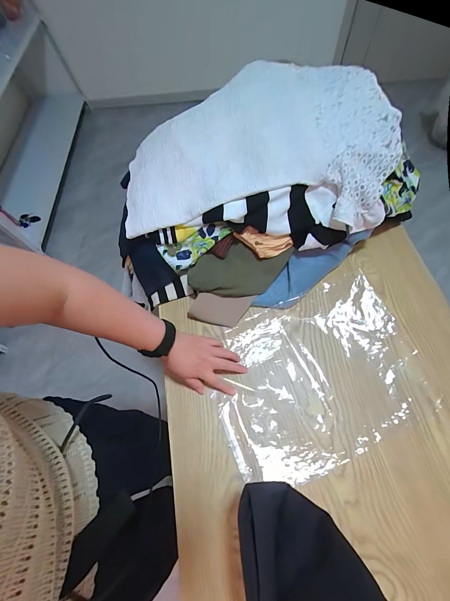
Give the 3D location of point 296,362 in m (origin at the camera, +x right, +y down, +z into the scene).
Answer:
(0.138, 0.121, 0.525)

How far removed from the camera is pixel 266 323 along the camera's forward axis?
0.557 metres

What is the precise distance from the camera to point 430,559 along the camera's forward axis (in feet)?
1.297

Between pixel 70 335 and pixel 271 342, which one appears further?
pixel 70 335

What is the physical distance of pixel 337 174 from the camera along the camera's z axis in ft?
1.701

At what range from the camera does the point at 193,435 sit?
48.8 centimetres

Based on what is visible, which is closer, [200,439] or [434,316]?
[200,439]

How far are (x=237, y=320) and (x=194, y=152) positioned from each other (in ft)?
1.244

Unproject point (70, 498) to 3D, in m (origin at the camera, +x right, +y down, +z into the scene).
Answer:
(-0.160, 0.204, 0.279)

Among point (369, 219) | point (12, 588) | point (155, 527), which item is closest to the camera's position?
point (12, 588)

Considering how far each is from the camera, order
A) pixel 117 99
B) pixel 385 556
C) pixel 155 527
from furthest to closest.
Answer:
pixel 117 99
pixel 155 527
pixel 385 556

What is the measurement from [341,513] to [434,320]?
1.296 feet

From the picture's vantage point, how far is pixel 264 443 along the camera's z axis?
0.469 metres

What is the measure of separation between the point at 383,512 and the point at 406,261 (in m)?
0.486

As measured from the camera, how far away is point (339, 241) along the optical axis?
558 millimetres

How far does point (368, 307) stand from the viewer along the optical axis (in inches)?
21.48

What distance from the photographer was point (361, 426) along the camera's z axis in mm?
474

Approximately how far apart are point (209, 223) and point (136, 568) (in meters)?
0.600

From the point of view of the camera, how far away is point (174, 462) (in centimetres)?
47.4

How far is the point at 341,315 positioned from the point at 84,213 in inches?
71.05

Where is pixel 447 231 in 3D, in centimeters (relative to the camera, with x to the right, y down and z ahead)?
(126.3, -38.9, 154.8)

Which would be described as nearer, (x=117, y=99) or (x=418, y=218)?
(x=418, y=218)

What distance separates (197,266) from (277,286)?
0.178m
